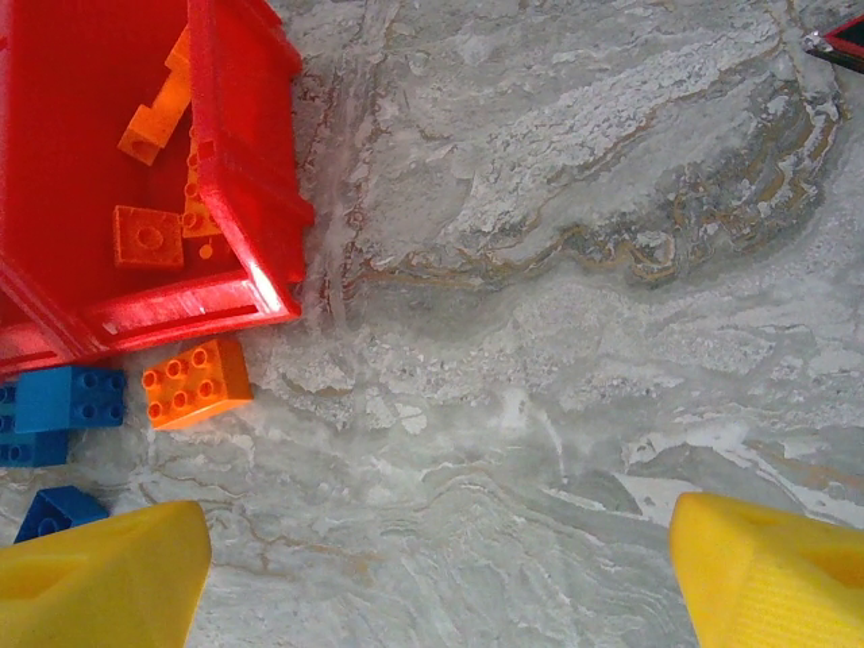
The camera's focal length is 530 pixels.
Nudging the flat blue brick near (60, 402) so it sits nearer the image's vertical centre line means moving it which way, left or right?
right
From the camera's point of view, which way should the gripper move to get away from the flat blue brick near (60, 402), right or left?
right
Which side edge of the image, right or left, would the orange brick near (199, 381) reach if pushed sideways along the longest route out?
right
